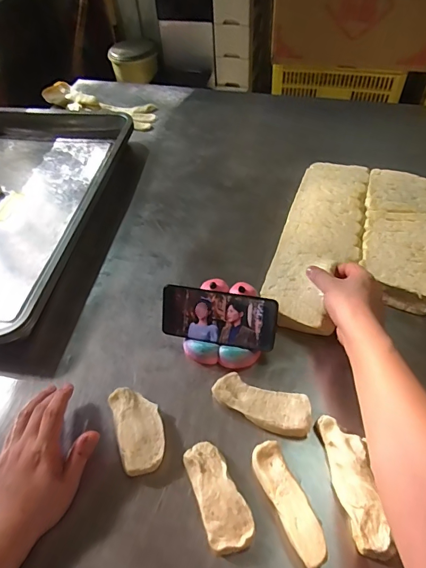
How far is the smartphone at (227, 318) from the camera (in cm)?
54.6
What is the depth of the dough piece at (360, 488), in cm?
43.7
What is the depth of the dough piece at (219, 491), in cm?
44.2
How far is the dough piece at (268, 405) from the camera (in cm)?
50.8
